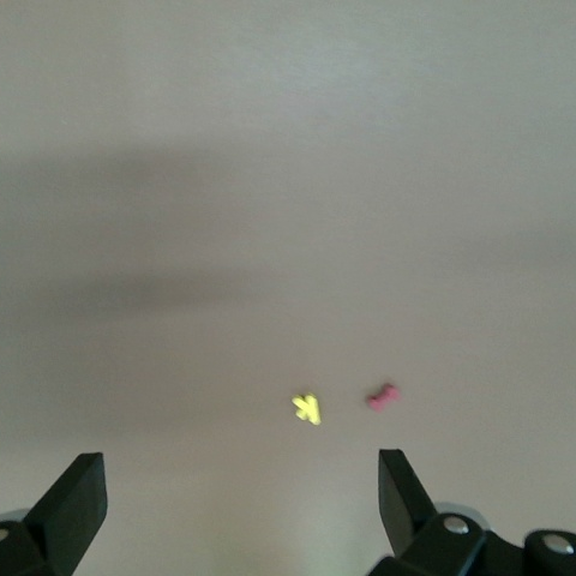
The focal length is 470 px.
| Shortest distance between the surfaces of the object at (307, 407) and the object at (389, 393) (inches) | 2.0 inches |
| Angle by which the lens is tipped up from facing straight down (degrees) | 22° |
